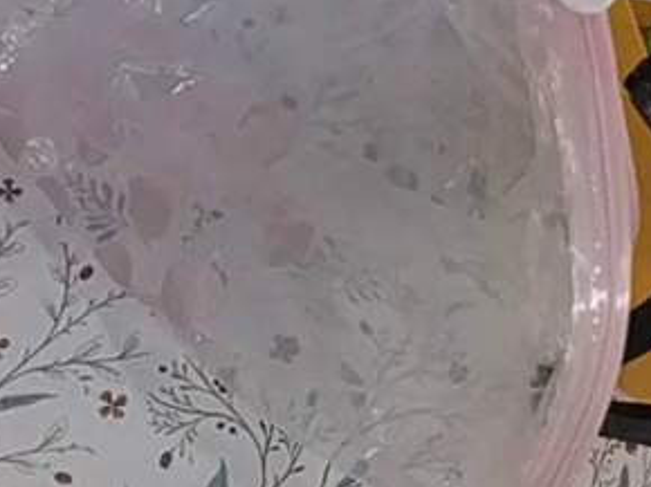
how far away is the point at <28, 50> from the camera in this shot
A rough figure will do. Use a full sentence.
The point at <28, 50> sits 15 inches from the camera.

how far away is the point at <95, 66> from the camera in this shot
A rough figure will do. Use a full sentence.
The point at <95, 66> sits 15 inches from the camera.

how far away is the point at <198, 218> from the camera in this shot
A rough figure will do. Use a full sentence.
The point at <198, 218> sits 15 inches from the camera.

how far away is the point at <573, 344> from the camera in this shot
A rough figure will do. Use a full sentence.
The point at <573, 344> sits 6 inches from the camera.

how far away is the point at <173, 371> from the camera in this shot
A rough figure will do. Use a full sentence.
The point at <173, 371> sits 14 inches from the camera.

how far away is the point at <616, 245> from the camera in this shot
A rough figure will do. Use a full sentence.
The point at <616, 245> sits 6 inches from the camera.

